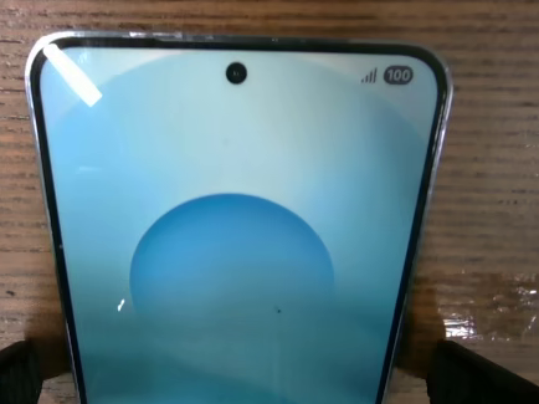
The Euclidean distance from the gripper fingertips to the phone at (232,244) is 1.3 inches.
